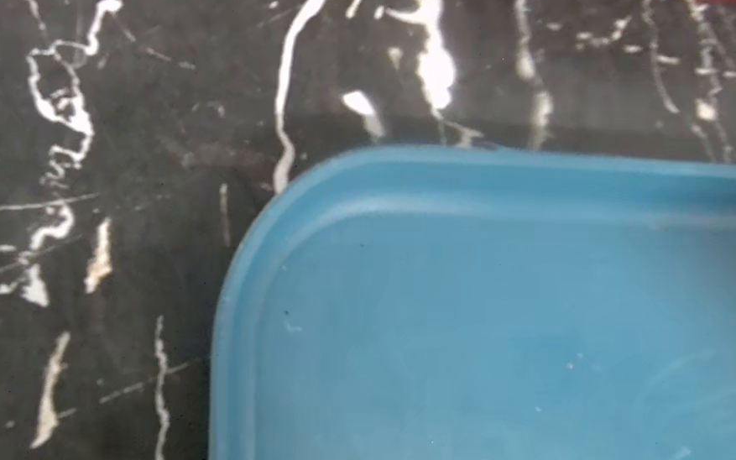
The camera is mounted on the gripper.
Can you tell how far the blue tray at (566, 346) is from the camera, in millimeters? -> Around 124 millimeters
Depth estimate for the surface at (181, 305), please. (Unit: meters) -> Around 0.100 meters
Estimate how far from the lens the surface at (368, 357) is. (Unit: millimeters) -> Around 108 millimeters
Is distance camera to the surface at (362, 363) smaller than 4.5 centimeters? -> No
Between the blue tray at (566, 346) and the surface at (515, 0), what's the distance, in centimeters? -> Around 7.2 centimeters
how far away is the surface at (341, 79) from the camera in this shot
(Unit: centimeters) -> Around 11.9 centimeters
